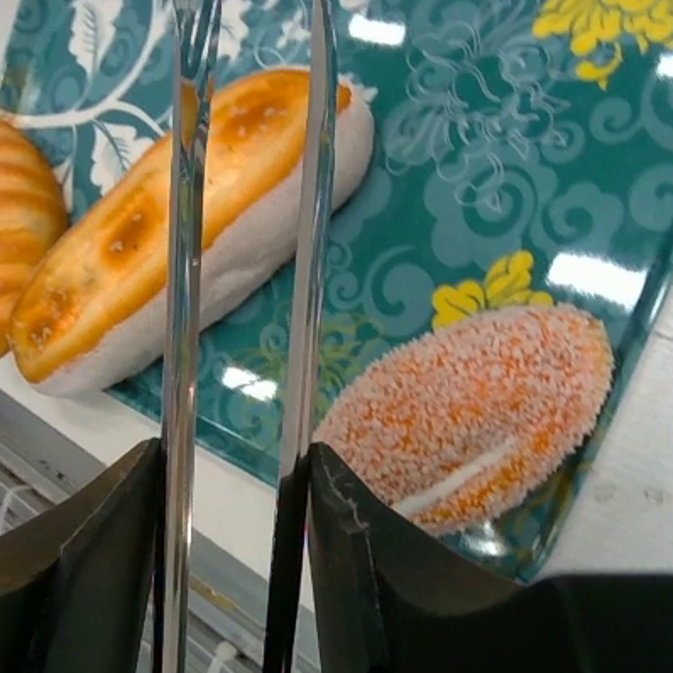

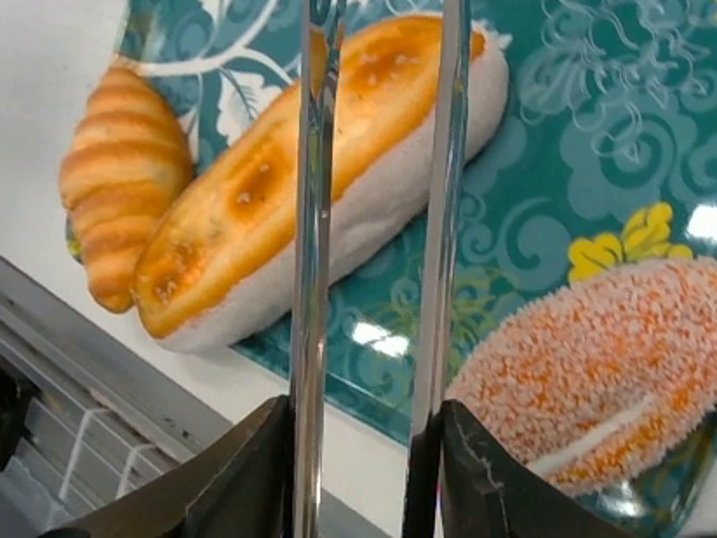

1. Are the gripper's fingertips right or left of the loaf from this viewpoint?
right
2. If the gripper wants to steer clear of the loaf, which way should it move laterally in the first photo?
right
